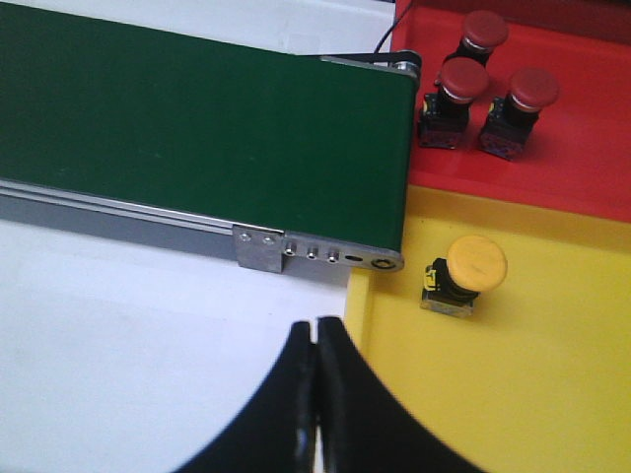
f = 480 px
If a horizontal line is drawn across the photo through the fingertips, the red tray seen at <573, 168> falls above it.
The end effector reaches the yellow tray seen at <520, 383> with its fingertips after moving 142 millimetres right, 155 millimetres down and 187 millimetres forward.
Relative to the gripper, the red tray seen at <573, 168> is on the right.
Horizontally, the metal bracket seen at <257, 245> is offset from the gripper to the left.
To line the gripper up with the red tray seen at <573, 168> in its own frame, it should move 225 millimetres right and 34 millimetres down.
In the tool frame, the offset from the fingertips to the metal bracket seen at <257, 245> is 42 millimetres left, 58 millimetres down and 206 millimetres forward.
